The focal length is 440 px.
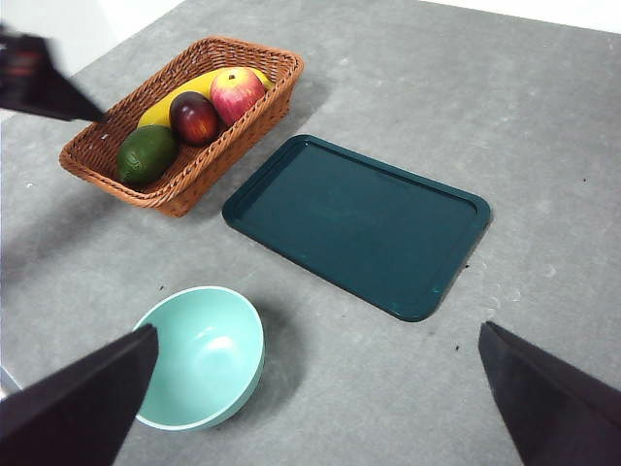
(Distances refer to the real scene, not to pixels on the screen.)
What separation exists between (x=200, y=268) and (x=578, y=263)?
374 mm

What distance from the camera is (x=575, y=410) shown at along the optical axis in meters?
0.083

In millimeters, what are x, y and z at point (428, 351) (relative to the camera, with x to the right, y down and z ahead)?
(95, 104, 379)

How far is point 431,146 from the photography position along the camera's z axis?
0.532 metres

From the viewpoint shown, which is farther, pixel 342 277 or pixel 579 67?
pixel 579 67

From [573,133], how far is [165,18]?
74.0 centimetres

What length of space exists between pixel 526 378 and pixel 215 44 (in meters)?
0.645

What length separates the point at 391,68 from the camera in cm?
64.0

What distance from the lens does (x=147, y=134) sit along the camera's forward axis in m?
0.523

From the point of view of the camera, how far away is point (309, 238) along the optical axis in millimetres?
469

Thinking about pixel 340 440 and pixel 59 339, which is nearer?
pixel 340 440

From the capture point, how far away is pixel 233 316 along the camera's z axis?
1.301 ft

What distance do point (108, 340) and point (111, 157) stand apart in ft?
0.821

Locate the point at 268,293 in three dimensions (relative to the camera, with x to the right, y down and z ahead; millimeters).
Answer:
(-50, 63, 439)

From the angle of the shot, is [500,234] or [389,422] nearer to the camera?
[389,422]

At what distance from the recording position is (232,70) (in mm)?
537

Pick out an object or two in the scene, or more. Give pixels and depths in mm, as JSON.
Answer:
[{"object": "grey counter", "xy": [542, 136], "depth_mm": 513}]

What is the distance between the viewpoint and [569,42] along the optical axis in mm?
614
